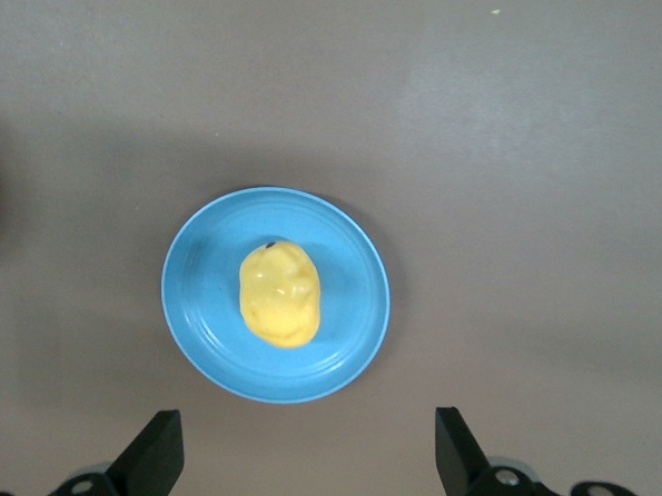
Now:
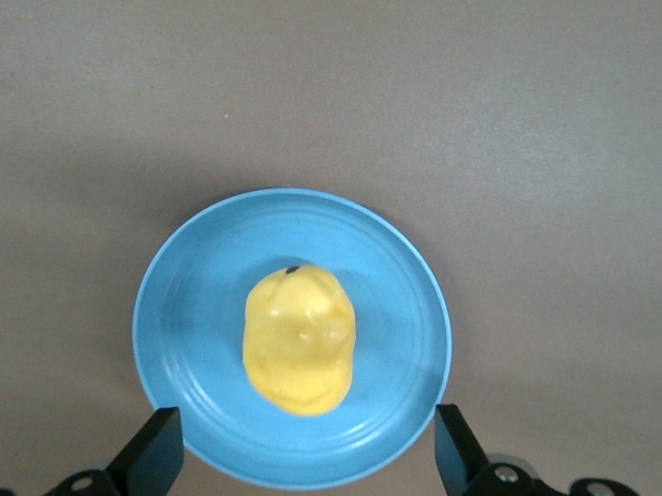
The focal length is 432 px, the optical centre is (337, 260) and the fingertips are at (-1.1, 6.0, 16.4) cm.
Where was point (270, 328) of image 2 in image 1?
[257, 286]
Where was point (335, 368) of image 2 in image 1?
[304, 312]
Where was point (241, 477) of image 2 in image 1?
[246, 395]
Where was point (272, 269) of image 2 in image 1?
[257, 244]
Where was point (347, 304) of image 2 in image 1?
[311, 267]
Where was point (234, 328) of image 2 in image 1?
[233, 288]
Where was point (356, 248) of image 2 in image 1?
[318, 226]
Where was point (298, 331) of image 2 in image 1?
[276, 288]
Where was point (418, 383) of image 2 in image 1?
[370, 322]
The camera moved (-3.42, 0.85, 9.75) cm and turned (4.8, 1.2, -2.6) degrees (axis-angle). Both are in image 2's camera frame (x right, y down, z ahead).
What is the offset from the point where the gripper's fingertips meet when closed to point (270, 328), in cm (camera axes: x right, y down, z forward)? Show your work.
Match in image 1: (257, 286)
Lens distortion: small
Without the rotation = (257, 286) rotated by (-4.8, -1.2, 2.6) degrees = (245, 319)
Shift in x = 245 - 270 = -25 px
Pixels from centre = 245 - 337 = -92 px
Depth = (focal length · move right - pixels from centre · move ahead) / shift = (432 · (-3.42) - (-92) · 9.75) / (-25) = (-1477.44 - (-897)) / (-25) = -580.44 / (-25) = 23.2 cm
Right of the camera = (x - centre x) · depth / focal length = (270 - 337) · 23.2 / 432 = -3.6 cm
Down from the camera = (y - centre y) · depth / focal length = (328 - 260) · 23.2 / 432 = 3.7 cm
From the fingertips = (right, down, depth) - fingertips = (-3.6, 3.7, 23.2) - (-1.1, 6.0, 16.4) = (-2.5, -2.3, 6.8) cm
Is that point where the fingertips would close? no
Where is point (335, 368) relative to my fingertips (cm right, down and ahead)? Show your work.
Match in image 1: (304, 312)
Lens distortion: small
Without the rotation = (304, 312) rotated by (-4.8, -1.2, 2.6) degrees = (291, 348)
Shift in x = 291 - 335 = -44 px
Pixels from centre = 291 - 337 = -46 px
Depth = (focal length · move right - pixels from centre · move ahead) / shift = (432 · (-3.42) - (-46) · 9.75) / (-44) = (-1477.44 - (-448.5)) / (-44) = -1028.94 / (-44) = 23.4 cm
Right of the camera = (x - centre x) · depth / focal length = (335 - 337) · 23.4 / 432 = -0.1 cm
Down from the camera = (y - centre y) · depth / focal length = (368 - 260) · 23.4 / 432 = 5.8 cm
From the fingertips = (right, down, depth) - fingertips = (-0.1, 5.8, 23.4) - (-1.1, 6.0, 16.4) = (1.0, -0.2, 7.0) cm
Is that point where the fingertips would close? no
